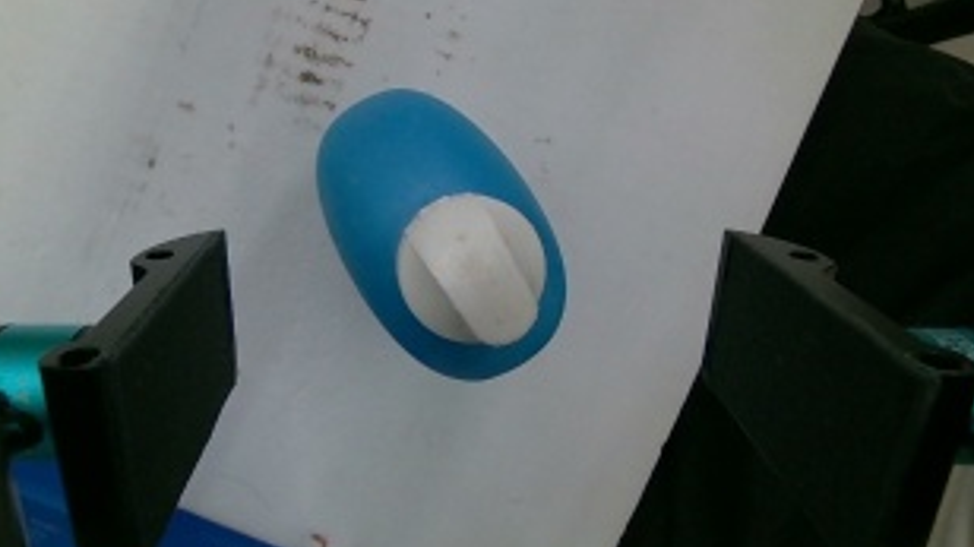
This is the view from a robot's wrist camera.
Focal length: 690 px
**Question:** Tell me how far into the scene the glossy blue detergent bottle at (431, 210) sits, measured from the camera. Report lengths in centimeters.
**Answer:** It's 15 cm away.

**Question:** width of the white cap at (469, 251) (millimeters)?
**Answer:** Maybe 32 mm.

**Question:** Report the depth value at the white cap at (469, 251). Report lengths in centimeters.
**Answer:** Around 15 cm.

